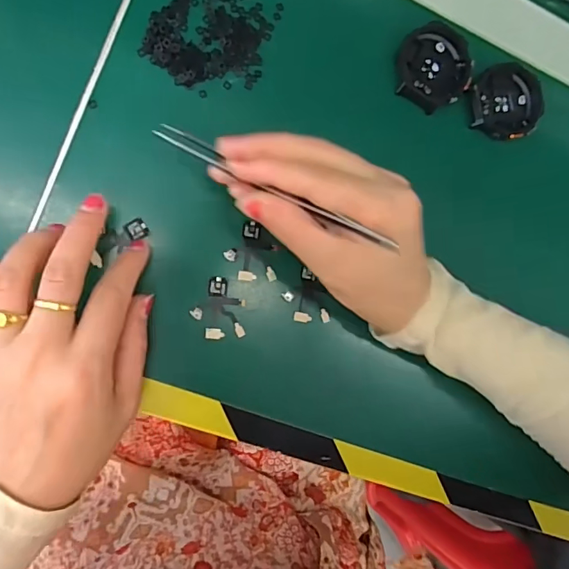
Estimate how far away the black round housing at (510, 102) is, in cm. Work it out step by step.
Edges: (504, 62), (504, 141)
Physical span ≈ 5.3 cm
Apparent span = 141 − 62 = 79 px
Focal length ≈ 460 px
Depth = focal length × physical span ÷ apparent span = 460 × 5.3 ÷ 79 = 30.9 cm
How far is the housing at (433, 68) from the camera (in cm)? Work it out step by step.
Edges: (430, 22), (430, 114)
Physical span ≈ 6.0 cm
Apparent span = 114 − 22 = 92 px
Depth = focal length × physical span ÷ apparent span = 460 × 6.0 ÷ 92 = 30.0 cm
